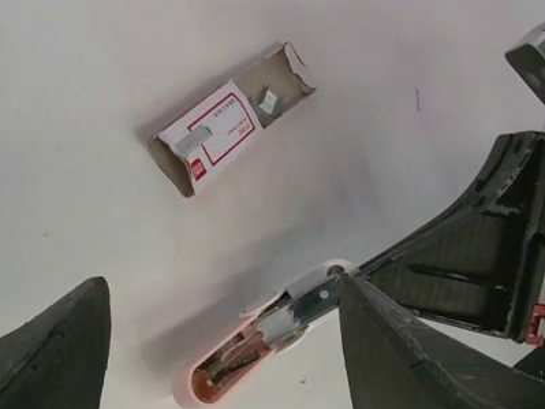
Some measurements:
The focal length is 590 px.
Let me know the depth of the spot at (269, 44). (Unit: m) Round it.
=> Approximately 0.40 m.
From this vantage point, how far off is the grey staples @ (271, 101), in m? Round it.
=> Approximately 0.38 m.
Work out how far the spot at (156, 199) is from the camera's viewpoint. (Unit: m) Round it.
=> Approximately 0.31 m.
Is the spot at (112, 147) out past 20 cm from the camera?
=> Yes.
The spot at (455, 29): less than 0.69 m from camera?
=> Yes.
